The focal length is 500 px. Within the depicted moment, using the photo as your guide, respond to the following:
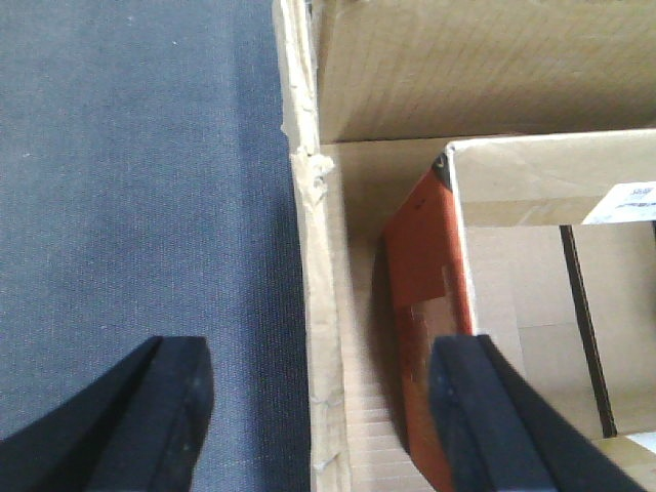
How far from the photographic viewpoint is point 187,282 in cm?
32.2

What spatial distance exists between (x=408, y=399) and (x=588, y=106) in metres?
0.21

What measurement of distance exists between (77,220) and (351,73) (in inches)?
8.13

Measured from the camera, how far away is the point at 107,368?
1.008 ft

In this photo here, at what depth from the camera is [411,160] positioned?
1.121ft

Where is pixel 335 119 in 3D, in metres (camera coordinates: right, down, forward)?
(0.013, -0.066, 0.317)

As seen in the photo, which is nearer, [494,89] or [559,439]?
[559,439]

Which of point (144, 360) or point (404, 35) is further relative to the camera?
point (404, 35)

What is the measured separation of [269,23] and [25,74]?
176 millimetres

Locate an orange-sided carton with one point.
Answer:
[425,267]

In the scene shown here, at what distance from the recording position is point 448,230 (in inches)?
7.03

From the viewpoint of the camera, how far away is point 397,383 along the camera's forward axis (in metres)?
0.31

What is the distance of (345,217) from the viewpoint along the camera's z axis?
32.2cm

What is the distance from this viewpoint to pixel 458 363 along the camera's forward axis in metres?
0.09

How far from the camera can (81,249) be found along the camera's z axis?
0.33 m

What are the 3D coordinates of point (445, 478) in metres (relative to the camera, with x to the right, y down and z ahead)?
(0.053, 0.104, 0.210)

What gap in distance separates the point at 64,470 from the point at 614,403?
0.32 metres

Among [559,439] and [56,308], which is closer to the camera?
[559,439]
